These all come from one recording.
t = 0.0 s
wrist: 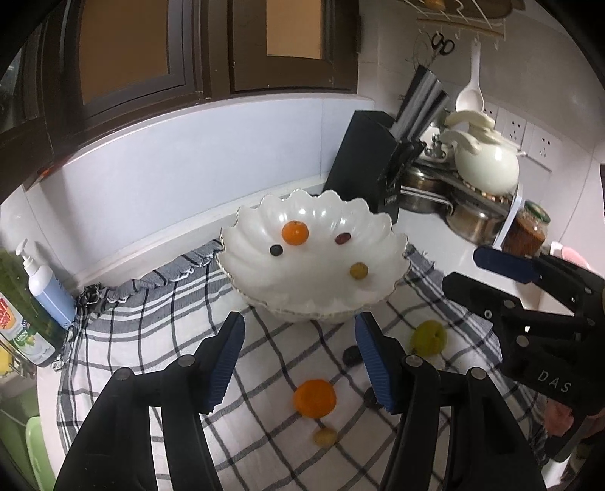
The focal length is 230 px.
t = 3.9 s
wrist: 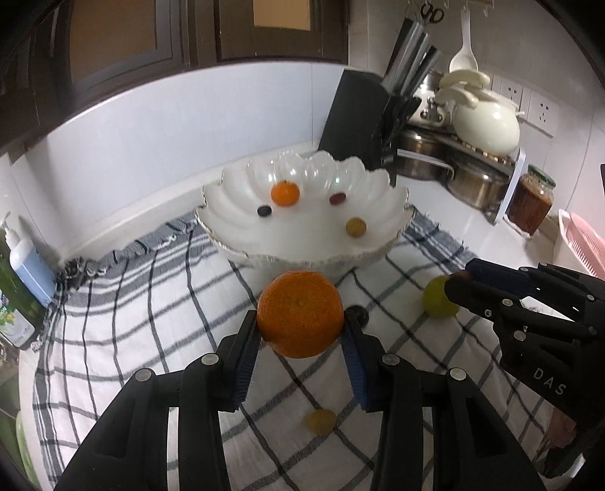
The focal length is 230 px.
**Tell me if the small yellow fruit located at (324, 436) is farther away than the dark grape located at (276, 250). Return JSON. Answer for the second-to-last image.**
{"result": false}

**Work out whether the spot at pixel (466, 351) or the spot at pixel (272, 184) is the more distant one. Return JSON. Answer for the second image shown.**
{"result": "spot at pixel (272, 184)"}

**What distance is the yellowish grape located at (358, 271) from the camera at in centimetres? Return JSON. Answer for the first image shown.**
{"result_cm": 34.2}

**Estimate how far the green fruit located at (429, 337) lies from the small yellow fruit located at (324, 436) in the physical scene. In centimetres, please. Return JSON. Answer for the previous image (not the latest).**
{"result_cm": 16.7}

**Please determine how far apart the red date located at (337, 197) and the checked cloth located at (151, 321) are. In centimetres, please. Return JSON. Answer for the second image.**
{"result_cm": 32.7}

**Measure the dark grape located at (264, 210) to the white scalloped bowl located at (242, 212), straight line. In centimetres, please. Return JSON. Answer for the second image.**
{"result_cm": 3.4}

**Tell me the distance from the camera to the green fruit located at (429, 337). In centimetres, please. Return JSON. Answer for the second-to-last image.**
{"result_cm": 23.9}

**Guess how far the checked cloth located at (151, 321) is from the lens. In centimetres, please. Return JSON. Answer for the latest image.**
{"result_cm": 22.7}

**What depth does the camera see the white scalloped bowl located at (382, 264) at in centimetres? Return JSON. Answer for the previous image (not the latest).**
{"result_cm": 34.9}

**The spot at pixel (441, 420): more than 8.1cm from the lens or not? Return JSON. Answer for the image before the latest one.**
{"result": true}

